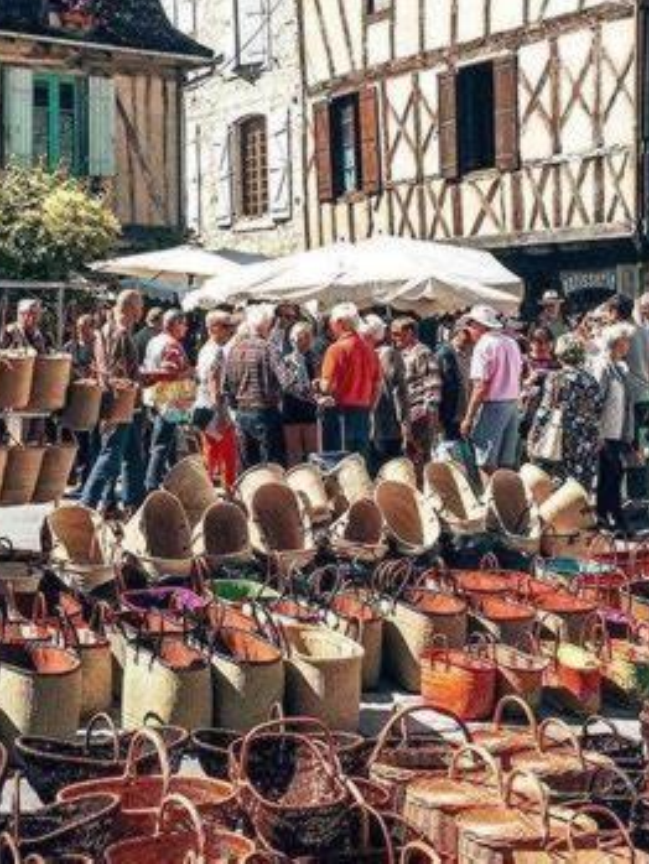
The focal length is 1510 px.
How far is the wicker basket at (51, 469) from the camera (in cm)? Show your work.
Opposite edges: (60, 442), (47, 504)
Actual size ≈ 32.4 cm
Size in the image = √((60 − 47)² + (504 − 442)²) = 63 px
Distance = focal length × actual size / size in the image = 1510 × 32.4 / 63 = 776.6 cm
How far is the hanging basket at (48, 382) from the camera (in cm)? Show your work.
Opposite edges: (55, 352), (48, 412)
Actual size ≈ 30.6 cm
Size in the image = √((55 − 48)² + (412 − 352)²) = 60 px
Distance = focal length × actual size / size in the image = 1510 × 30.6 / 60 = 770.1 cm
